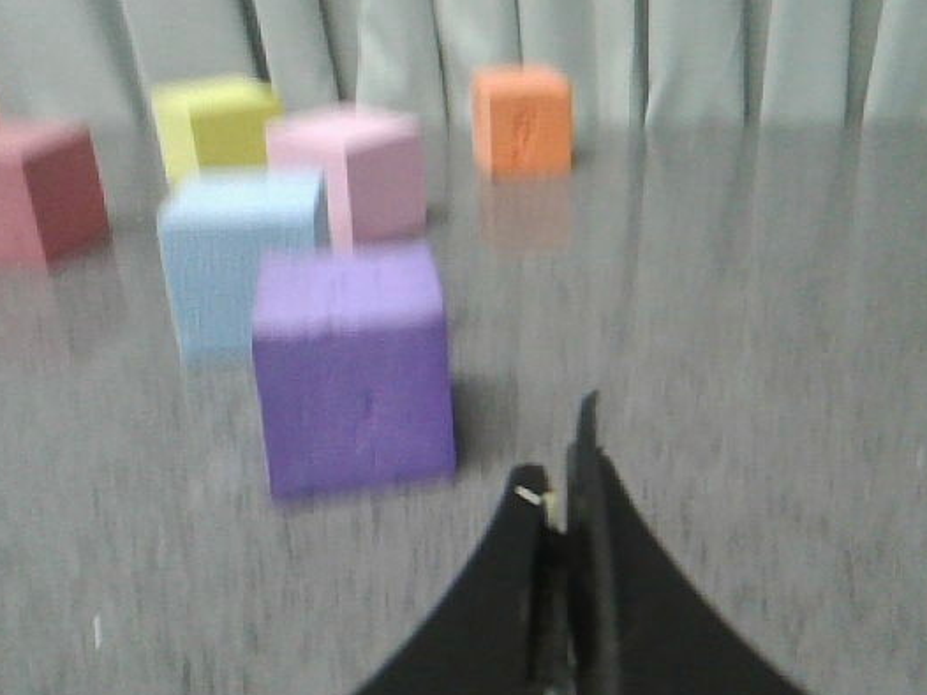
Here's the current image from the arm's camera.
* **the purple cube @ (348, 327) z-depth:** 26.2 centimetres
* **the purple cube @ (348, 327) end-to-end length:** 8.1 centimetres
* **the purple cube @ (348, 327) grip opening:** 5.7 centimetres
